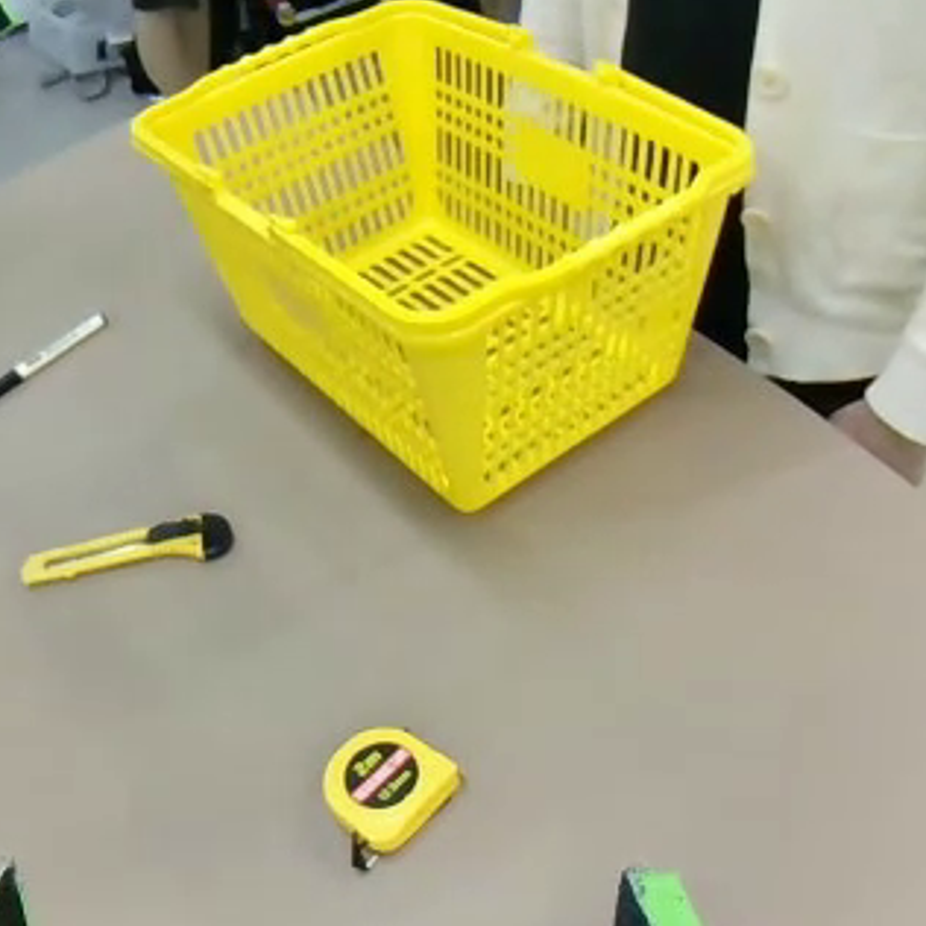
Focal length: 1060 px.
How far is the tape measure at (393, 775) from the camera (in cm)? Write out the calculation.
Physical size ≈ 5.7 cm
Edges: (344, 825), (422, 746)
Size in the image = √((422 - 344)² + (825 - 746)²) = 111 px
Depth = focal length · physical size / size in the image = 1060 · 5.7 / 111 = 54.4 cm
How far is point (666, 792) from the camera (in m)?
0.519
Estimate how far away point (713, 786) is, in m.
0.515
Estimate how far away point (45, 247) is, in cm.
96.4
